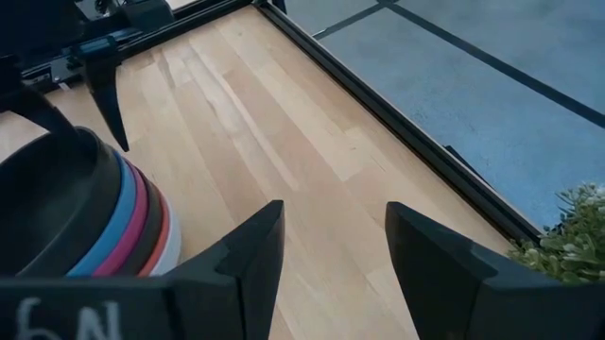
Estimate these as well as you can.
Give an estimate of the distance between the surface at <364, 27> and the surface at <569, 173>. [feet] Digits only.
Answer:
4.5
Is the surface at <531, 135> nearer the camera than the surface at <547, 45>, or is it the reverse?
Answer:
surface at <531, 135>
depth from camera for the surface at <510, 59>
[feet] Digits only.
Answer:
5.4
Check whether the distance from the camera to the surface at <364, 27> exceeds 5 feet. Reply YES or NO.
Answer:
YES
